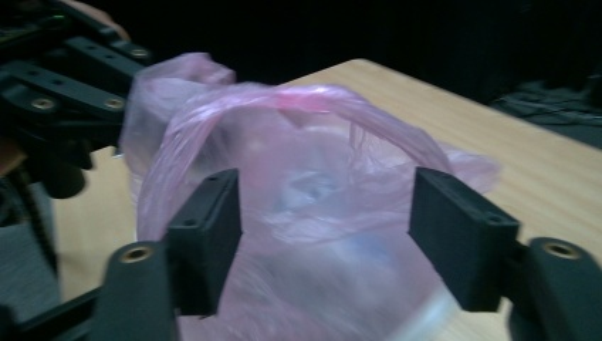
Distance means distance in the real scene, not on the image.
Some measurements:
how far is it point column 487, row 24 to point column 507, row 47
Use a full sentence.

The actual distance between point column 487, row 24 and point column 507, row 47 is close to 0.20 m.

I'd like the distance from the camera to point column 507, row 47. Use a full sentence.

Measured from the camera, point column 507, row 47 is 1.42 m away.

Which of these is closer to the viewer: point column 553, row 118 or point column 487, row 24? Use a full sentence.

In this photo, of point column 553, row 118 and point column 487, row 24, the one closer to the camera is point column 487, row 24.

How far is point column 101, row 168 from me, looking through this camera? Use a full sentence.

Along the camera's viewing axis, point column 101, row 168 is 0.43 m out.

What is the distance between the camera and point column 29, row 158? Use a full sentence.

Point column 29, row 158 sits 0.18 m from the camera.

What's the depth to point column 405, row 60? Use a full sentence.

The depth of point column 405, row 60 is 1.58 m.

